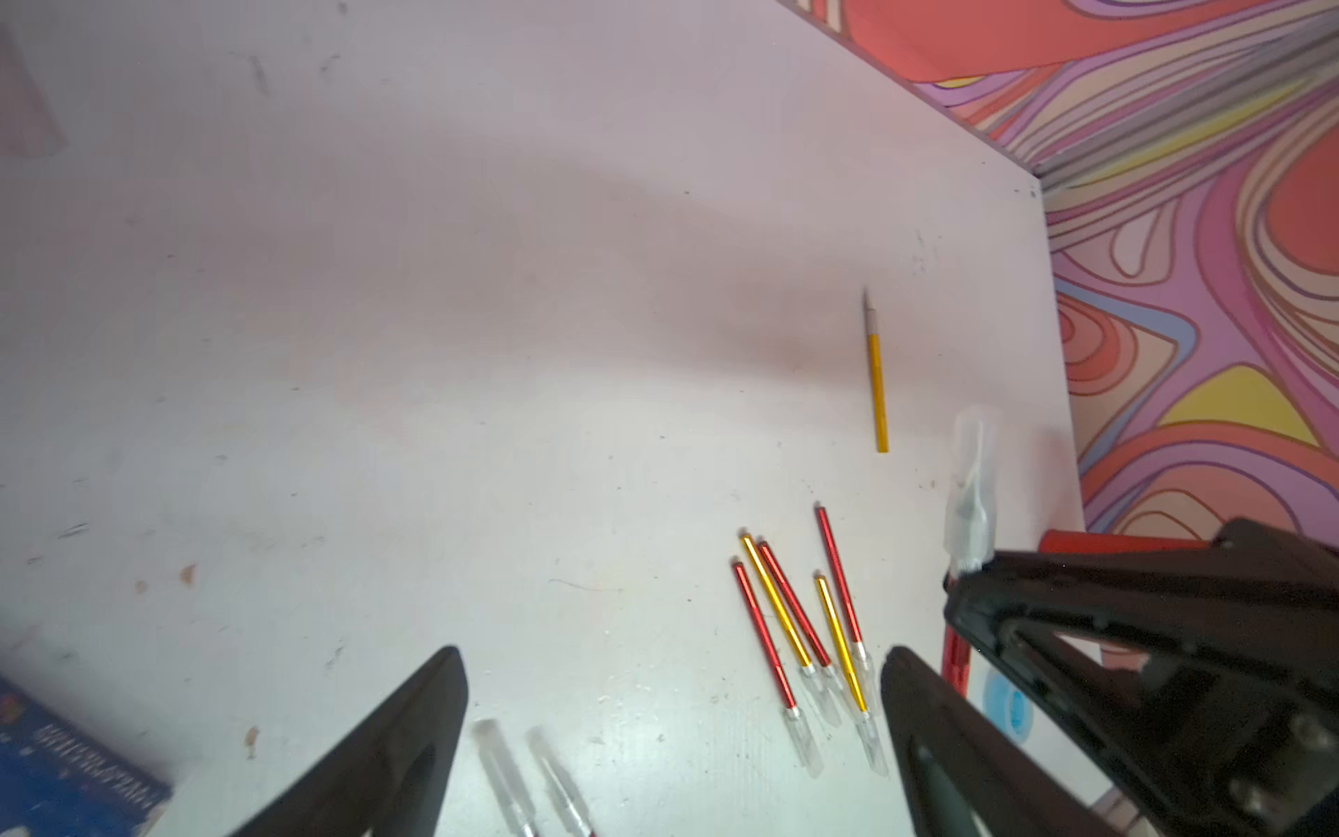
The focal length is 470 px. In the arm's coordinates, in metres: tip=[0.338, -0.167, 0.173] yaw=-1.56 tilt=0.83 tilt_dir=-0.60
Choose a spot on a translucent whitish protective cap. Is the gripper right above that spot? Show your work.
Translucent whitish protective cap: at (797, 725)
Going straight down, the gripper lands at: (498, 575)
Gap right in the picture ≈ 0.191 m
Gap up in the picture ≈ -0.100 m
Picture right, in the arm's axes = (cos(yaw), sin(yaw)) = (cos(-1.56), sin(-1.56)) = (0.011, -1.000)
Picture up, in the arm's axes = (-sin(yaw), cos(yaw)) = (1.000, 0.011)
Move = gap right * picture right + gap up * picture up = 0.191 * (0.011, -1.000) + (-0.100) * (1.000, 0.011) = (-0.098, -0.192) m
Goal = tip + move = (0.338, -0.167) + (-0.098, -0.192) = (0.240, -0.359) m
Length of the move = sqrt((-0.098)^2 + (-0.192)^2) = 0.216 m
Lined up (within 0.02 m)? 0.216 >= 0.02, so no
